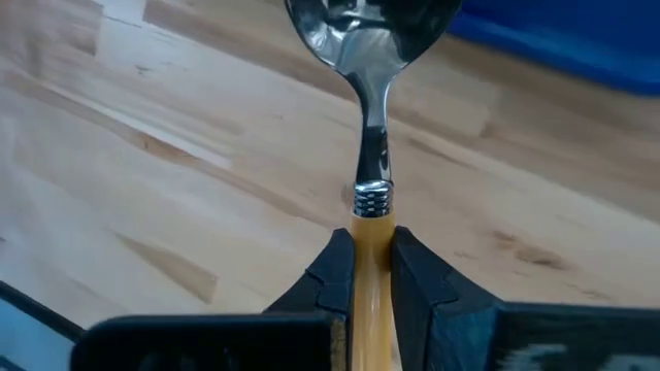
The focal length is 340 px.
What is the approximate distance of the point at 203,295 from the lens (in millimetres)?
307

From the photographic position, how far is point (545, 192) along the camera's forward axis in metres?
0.224

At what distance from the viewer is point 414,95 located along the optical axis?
23.3 centimetres

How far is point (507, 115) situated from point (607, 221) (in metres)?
0.095

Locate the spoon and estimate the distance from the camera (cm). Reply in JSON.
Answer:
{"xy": [372, 62], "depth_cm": 9.0}

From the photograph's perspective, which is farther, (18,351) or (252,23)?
(18,351)

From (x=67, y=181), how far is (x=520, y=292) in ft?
1.346

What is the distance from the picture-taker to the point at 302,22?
90 mm

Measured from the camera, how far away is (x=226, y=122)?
271 mm

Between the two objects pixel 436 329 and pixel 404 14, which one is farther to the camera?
pixel 404 14

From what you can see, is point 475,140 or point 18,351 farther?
point 18,351

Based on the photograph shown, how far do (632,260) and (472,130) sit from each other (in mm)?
134

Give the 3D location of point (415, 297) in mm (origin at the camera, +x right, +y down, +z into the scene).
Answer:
(16, 23, 69)

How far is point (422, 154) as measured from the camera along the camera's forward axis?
0.784 feet

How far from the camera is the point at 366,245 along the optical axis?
9.7 cm

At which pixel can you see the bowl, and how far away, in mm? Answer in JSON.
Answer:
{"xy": [588, 33], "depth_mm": 201}

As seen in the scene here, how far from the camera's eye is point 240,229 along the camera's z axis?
28.5 centimetres

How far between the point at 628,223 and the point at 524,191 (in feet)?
0.216

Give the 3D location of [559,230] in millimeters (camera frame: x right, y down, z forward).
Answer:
(151, 30, 226)
